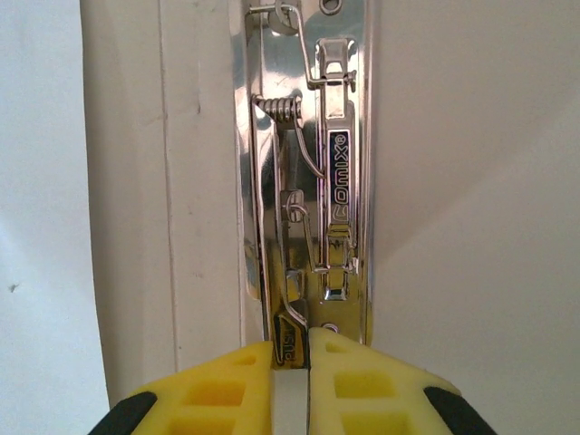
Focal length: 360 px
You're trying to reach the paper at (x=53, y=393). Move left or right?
left
